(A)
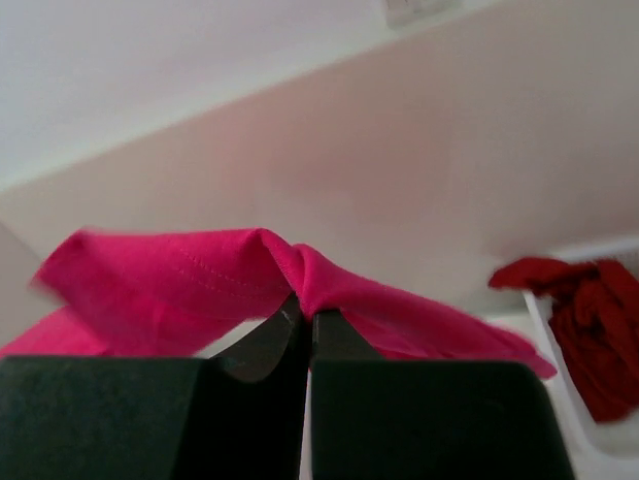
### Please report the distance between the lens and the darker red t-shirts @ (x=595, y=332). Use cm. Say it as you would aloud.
Sixty-two centimetres.

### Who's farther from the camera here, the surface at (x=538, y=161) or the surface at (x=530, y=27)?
The surface at (x=538, y=161).

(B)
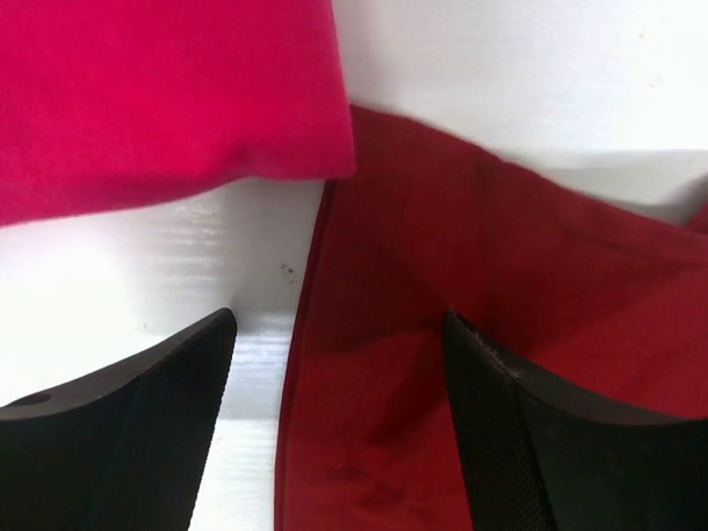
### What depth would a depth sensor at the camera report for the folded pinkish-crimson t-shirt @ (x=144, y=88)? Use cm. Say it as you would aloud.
Ten centimetres.

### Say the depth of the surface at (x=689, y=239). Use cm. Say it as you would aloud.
Fourteen centimetres.

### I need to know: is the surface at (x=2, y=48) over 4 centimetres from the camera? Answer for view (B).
Yes.

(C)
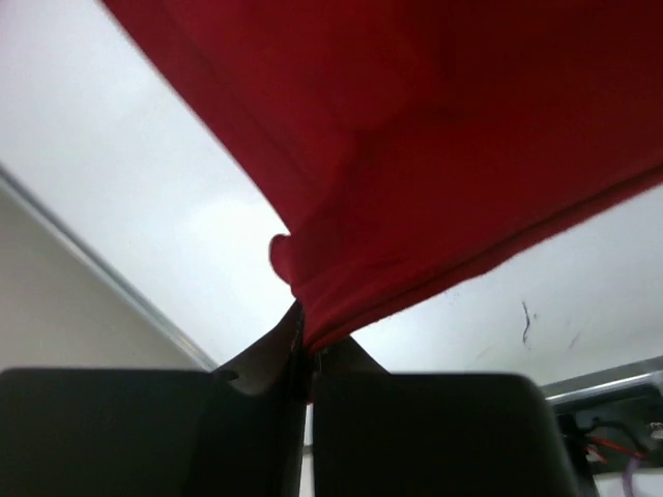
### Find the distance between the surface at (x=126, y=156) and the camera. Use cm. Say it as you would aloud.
Twenty-eight centimetres.

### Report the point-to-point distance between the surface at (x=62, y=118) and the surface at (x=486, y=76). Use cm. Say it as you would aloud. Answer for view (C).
Twenty-seven centimetres.

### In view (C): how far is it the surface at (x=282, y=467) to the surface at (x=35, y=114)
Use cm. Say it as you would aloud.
Thirty-two centimetres.

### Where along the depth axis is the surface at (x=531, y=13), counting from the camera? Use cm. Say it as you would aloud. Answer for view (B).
Twelve centimetres.

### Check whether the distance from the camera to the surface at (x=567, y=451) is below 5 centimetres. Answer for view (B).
No.

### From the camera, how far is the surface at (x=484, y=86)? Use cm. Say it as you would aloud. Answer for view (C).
Twenty centimetres.

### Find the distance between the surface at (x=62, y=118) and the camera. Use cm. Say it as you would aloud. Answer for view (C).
Twenty-seven centimetres.

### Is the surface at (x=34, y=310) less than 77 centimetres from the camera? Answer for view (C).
Yes.

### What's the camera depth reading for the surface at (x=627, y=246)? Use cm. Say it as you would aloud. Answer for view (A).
Sixty-four centimetres.

